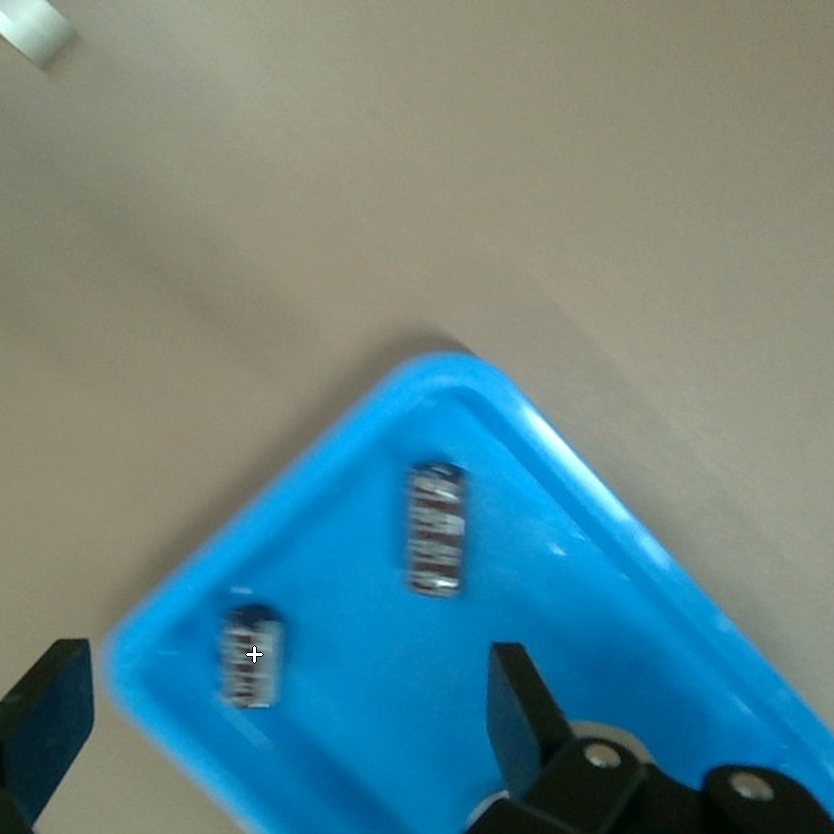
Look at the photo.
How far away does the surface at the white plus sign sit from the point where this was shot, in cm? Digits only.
34.3
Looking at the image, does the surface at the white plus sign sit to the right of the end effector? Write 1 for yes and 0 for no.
0
